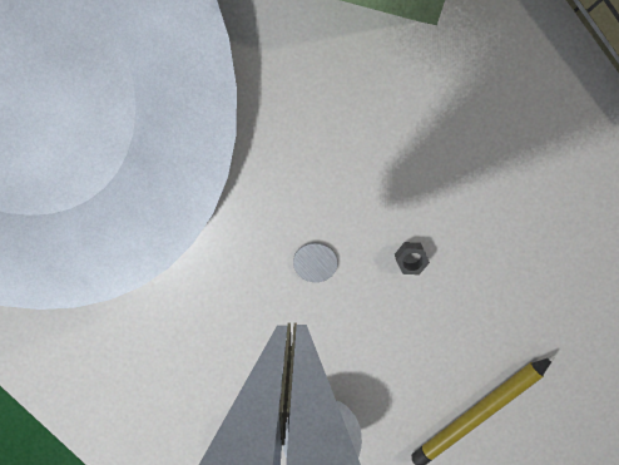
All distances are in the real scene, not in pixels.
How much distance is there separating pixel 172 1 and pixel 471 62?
4.38 inches

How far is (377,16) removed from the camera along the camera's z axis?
0.586 feet

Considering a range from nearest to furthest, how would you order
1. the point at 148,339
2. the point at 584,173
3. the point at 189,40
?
the point at 189,40, the point at 584,173, the point at 148,339

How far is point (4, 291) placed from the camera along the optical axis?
0.22 metres

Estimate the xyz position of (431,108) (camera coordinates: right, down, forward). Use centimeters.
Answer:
(4.8, -4.9, 19.1)

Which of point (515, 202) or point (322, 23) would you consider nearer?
point (322, 23)

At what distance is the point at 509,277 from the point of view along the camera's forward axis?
0.727 ft

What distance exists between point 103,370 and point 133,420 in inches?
1.45

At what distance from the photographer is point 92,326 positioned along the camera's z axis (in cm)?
24.6

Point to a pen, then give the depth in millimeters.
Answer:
(481,411), 247 millimeters

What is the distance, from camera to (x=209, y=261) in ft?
0.74

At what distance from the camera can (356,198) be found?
209mm

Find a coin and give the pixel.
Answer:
(315, 262)

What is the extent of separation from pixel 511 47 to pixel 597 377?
170mm

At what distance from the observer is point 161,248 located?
0.21 meters

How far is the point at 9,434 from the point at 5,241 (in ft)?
4.72

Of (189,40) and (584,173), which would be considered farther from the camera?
(584,173)

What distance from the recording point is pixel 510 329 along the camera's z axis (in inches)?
9.19

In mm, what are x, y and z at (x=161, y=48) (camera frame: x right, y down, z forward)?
(-54, -67, 177)

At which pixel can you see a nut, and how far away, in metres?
(415, 266), 0.218 metres
